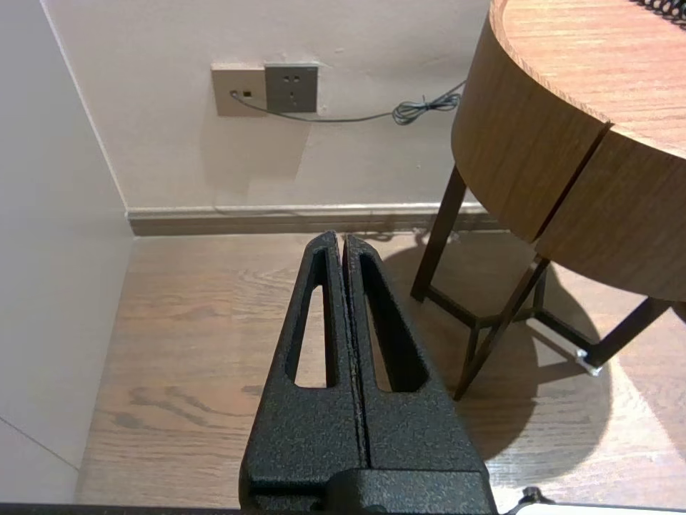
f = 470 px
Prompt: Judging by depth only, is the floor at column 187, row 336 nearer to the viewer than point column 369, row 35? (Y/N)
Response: N

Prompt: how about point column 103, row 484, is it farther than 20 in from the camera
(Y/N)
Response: Y

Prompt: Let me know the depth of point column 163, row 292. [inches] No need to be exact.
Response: Around 37 in

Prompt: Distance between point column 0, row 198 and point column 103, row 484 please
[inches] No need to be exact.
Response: Around 19 in

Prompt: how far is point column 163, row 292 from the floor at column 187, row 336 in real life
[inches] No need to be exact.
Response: Around 5 in

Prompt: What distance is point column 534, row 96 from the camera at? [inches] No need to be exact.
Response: Around 17 in

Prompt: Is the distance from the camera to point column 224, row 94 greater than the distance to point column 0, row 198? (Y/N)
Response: Y

